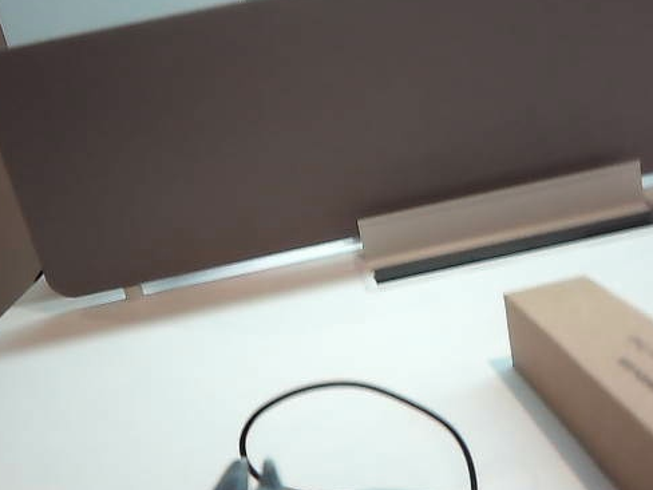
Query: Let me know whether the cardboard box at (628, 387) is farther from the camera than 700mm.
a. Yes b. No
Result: b.
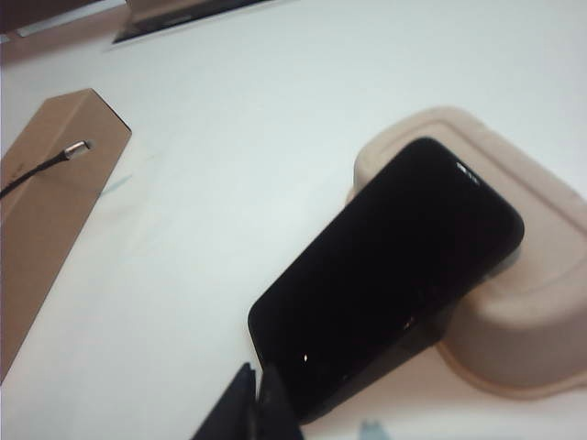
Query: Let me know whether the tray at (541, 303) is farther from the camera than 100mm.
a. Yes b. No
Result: a.
